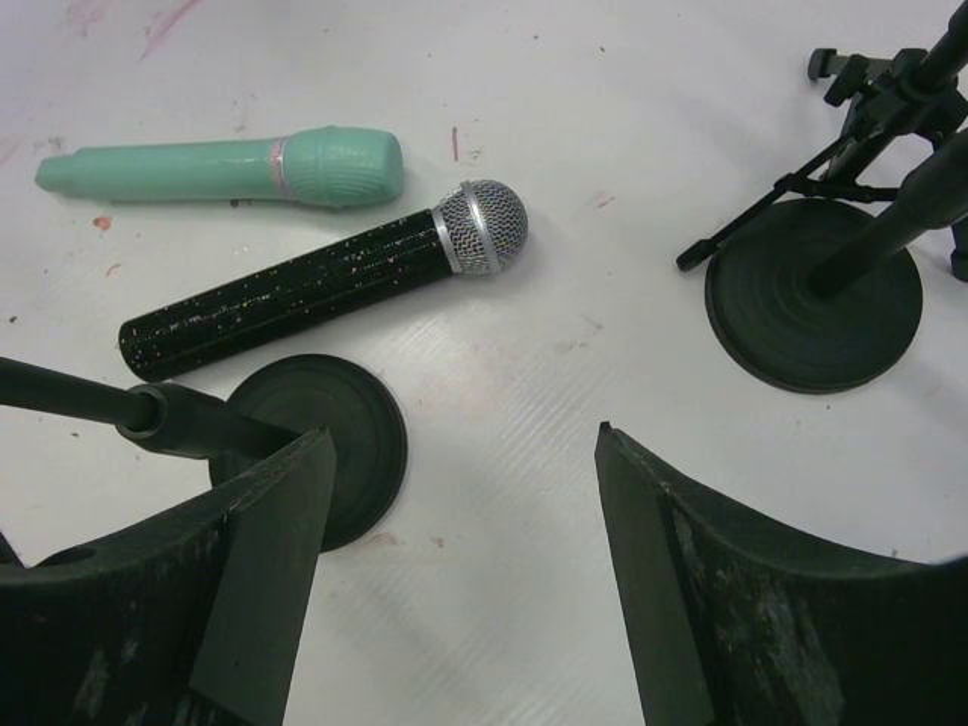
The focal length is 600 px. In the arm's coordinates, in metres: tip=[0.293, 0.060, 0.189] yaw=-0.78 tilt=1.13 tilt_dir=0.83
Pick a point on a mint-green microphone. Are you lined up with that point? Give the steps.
Mint-green microphone: pixel (335, 165)
Where the gripper would land if lowered vertically: (503, 486)
Gap right in the picture ≈ -0.088 m
Gap up in the picture ≈ 0.173 m
Picture right, in the arm's axes = (cos(yaw), sin(yaw)) = (cos(-0.78), sin(-0.78)) = (0.711, -0.703)
Picture up, in the arm's axes = (-sin(yaw), cos(yaw)) = (0.703, 0.711)
Move = gap right · picture right + gap up · picture up = -0.088 · (0.711, -0.703) + 0.173 · (0.703, 0.711) = (0.059, 0.185) m
Target = tip + move = (0.293, 0.060) + (0.059, 0.185) = (0.352, 0.245) m
Length of the move = √(0.059² + 0.185²) = 0.194 m
Lined up (within 0.02 m)? 0.194 ≥ 0.02, so no
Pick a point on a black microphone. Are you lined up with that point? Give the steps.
Black microphone: pixel (472, 235)
Where the gripper would land if lowered vertically: (503, 486)
Gap right in the picture ≈ -0.011 m
Gap up in the picture ≈ 0.124 m
Picture right, in the arm's axes = (cos(yaw), sin(yaw)) = (cos(-0.78), sin(-0.78)) = (0.711, -0.703)
Picture up, in the arm's axes = (-sin(yaw), cos(yaw)) = (0.703, 0.711)
Move = gap right · picture right + gap up · picture up = -0.011 · (0.711, -0.703) + 0.124 · (0.703, 0.711) = (0.079, 0.096) m
Target = tip + move = (0.293, 0.060) + (0.079, 0.096) = (0.372, 0.156) m
Length of the move = √(0.079² + 0.096²) = 0.124 m
Lined up (within 0.02 m)? 0.124 ≥ 0.02, so no
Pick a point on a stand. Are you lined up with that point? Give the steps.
Stand: pixel (808, 328)
Where the gripper would land if lowered vertically: (503, 486)
Gap right in the picture ≈ 0.162 m
Gap up in the picture ≈ 0.078 m
Picture right, in the arm's axes = (cos(yaw), sin(yaw)) = (cos(-0.78), sin(-0.78)) = (0.711, -0.703)
Picture up, in the arm's axes = (-sin(yaw), cos(yaw)) = (0.703, 0.711)
Move = gap right · picture right + gap up · picture up = 0.162 · (0.711, -0.703) + 0.078 · (0.703, 0.711) = (0.170, -0.058) m
Target = tip + move = (0.293, 0.060) + (0.170, -0.058) = (0.463, 0.002) m
Length of the move = √(0.170² + (-0.058)²) = 0.180 m
Lined up (within 0.02 m)? 0.180 ≥ 0.02, so no
